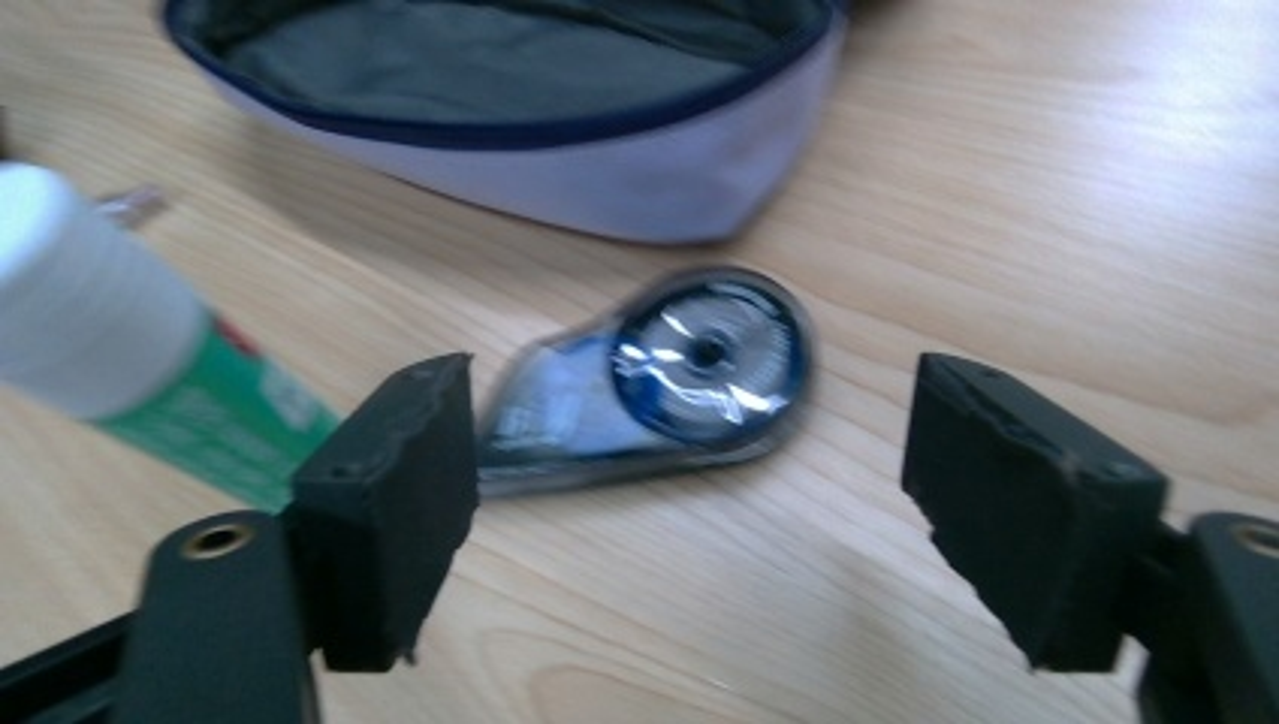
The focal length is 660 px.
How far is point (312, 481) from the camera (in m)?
0.064
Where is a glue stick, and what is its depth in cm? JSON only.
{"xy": [122, 351], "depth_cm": 9.3}
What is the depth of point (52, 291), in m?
0.083
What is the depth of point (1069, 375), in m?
0.145
